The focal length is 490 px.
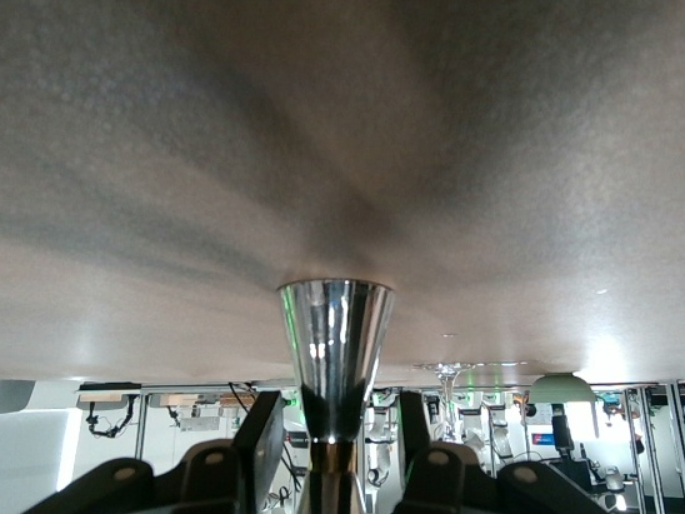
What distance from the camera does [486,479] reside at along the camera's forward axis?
11.5cm

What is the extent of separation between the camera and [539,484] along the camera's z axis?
10.3 cm

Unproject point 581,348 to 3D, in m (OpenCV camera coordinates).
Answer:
(0.192, 0.073, 0.377)

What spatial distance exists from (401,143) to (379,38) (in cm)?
2.2

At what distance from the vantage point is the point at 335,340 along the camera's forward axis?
0.509 feet

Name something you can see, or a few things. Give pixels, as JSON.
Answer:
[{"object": "glass", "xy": [446, 387]}]

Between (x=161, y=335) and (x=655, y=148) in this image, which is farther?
(x=161, y=335)

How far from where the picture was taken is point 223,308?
0.639ft

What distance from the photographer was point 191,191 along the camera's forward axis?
0.086m

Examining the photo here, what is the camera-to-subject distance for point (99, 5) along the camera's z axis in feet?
0.149

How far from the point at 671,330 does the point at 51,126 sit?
330 mm

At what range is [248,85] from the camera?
0.187 ft

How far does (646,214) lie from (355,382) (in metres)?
0.100

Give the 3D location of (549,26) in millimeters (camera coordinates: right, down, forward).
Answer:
(21, -23, 47)

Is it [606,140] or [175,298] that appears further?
[175,298]

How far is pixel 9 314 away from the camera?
203 mm

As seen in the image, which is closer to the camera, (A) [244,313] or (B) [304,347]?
(B) [304,347]

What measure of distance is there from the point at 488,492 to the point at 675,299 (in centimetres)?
13.1
